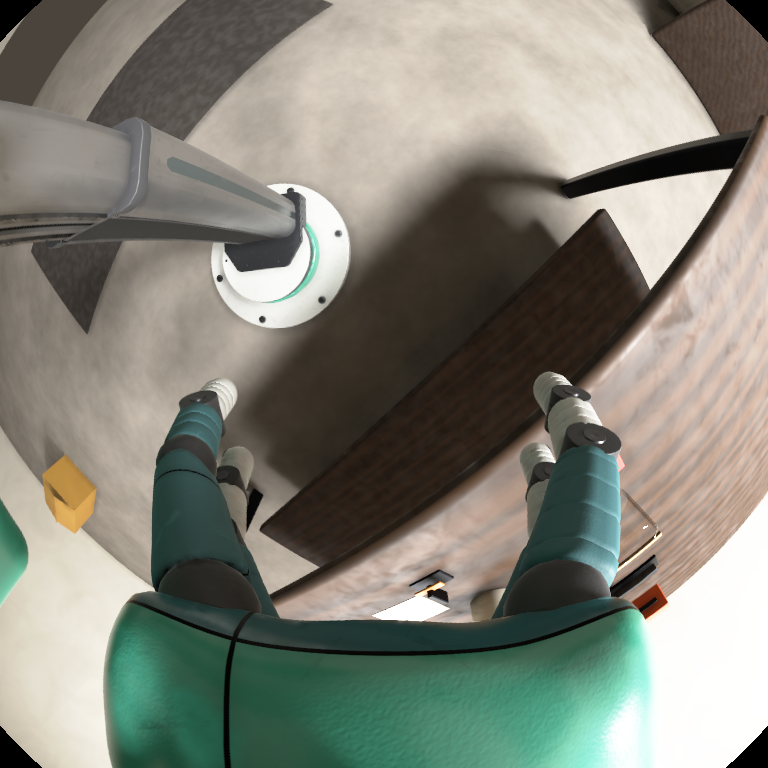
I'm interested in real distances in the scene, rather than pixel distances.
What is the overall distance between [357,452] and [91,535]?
294.9 centimetres

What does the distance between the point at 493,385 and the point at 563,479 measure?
794mm

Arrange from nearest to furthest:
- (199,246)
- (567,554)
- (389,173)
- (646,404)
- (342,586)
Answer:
(567,554) → (646,404) → (342,586) → (389,173) → (199,246)

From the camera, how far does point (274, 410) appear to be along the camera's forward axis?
113.6 cm

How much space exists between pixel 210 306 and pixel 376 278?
0.611 m

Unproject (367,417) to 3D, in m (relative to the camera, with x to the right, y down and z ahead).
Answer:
(-0.061, 0.124, 1.142)

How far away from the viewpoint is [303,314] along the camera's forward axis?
955 millimetres

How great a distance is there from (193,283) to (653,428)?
128.8cm

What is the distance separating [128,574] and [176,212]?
10.509 ft

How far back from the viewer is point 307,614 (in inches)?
14.63

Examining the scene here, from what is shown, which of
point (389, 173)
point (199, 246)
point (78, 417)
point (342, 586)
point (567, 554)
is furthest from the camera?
point (78, 417)

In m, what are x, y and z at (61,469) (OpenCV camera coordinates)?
(-2.187, 0.580, 1.219)

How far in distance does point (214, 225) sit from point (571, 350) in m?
0.909

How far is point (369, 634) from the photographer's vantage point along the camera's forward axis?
0.028 metres

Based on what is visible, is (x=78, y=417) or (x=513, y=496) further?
(x=78, y=417)

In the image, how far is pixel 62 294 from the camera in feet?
2.984

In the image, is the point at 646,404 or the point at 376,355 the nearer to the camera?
the point at 646,404

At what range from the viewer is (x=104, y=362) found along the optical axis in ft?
3.485

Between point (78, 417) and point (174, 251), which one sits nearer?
point (174, 251)

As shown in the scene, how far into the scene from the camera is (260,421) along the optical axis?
115.6cm

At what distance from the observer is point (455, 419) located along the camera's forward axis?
2.787 feet

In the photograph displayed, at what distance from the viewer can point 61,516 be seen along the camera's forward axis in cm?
116.9

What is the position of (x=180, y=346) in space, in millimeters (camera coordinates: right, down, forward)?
(-806, -149, 1039)
